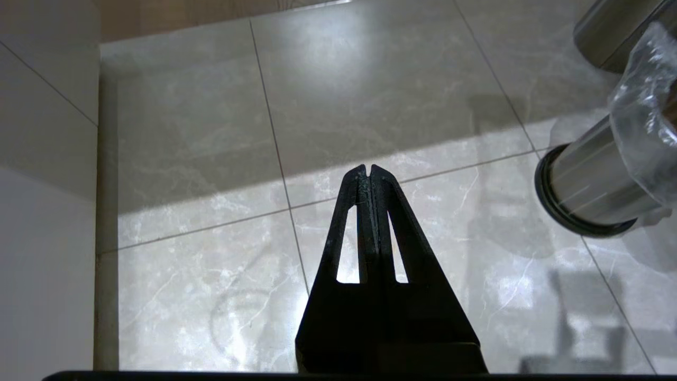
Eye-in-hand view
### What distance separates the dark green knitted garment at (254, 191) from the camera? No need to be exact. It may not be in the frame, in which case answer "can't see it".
can't see it

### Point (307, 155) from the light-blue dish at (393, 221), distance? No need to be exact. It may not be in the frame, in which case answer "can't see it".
can't see it

